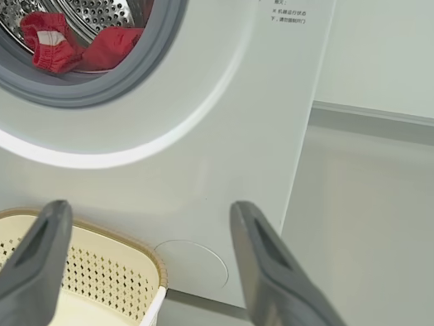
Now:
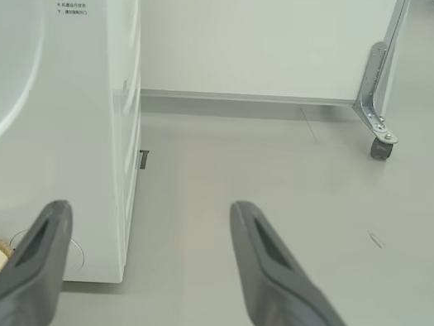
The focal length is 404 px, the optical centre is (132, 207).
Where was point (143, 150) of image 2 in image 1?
hidden
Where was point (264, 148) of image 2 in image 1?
[429, 180]
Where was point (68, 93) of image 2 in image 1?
[258, 107]
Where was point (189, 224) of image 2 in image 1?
[335, 256]
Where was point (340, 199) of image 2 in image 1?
out of view
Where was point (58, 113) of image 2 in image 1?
[241, 126]
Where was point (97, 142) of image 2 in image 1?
[277, 162]
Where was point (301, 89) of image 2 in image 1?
out of view
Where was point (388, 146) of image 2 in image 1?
out of view
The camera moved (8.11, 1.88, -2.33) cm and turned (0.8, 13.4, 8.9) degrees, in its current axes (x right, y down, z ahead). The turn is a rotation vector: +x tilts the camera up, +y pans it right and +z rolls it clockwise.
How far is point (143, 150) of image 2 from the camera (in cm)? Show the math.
Match in image 1: hidden, so can't triangulate
Depth by eye: about 101.6 cm
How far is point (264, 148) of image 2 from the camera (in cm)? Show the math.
Match in image 1: (429, 180)
Lens distortion: too large to triangulate
Depth by eye: about 101.4 cm
